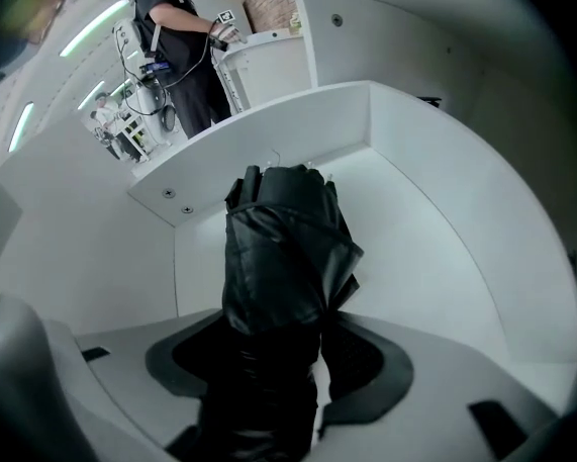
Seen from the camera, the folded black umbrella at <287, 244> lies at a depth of 8 cm.
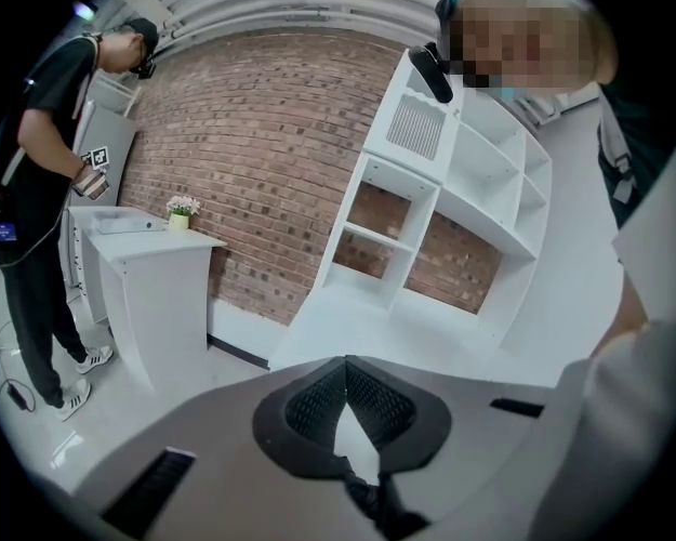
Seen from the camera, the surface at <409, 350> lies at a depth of 38 cm.
